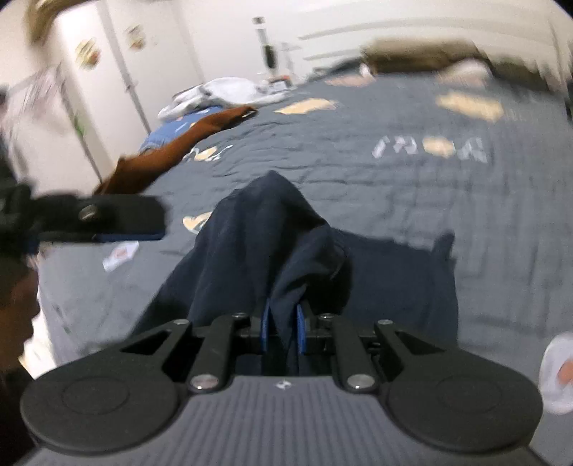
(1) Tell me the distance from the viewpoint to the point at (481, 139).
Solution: 14.2 inches
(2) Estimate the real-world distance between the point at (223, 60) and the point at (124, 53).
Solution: 34.0 inches
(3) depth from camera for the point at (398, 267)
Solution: 7.0 inches
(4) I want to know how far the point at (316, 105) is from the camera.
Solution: 31.1 inches
